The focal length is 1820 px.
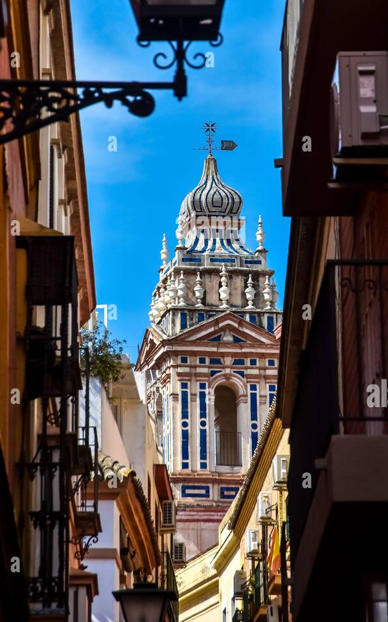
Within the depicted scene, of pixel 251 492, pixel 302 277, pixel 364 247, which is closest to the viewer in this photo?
pixel 364 247

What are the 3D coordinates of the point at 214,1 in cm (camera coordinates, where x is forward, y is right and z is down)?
(653, 7, -111)

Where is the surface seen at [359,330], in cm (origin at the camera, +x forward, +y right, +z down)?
(965, 88, 10)

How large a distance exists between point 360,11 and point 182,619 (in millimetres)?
51620

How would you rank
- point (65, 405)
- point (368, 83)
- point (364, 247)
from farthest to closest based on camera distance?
1. point (65, 405)
2. point (364, 247)
3. point (368, 83)

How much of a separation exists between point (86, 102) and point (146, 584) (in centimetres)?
1018

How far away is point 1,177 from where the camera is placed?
42.9ft

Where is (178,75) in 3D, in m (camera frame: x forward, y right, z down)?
(6.53, -0.06, -0.85)

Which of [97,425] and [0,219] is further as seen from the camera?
[97,425]

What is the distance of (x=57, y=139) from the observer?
21529 millimetres

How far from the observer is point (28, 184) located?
16.3 metres

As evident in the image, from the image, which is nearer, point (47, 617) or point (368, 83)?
point (368, 83)

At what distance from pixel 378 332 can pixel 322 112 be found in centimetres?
146

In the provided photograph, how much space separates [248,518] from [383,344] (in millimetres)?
36738

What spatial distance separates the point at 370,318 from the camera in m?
11.9

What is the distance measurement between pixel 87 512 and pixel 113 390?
18.7 metres

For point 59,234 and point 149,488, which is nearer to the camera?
point 59,234

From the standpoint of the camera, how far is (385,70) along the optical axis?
9.65 metres

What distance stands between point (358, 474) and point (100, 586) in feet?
62.3

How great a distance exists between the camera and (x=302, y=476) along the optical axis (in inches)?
470

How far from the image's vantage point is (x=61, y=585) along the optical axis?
14.5 meters

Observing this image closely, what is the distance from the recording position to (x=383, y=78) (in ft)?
31.7

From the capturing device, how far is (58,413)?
1824 centimetres
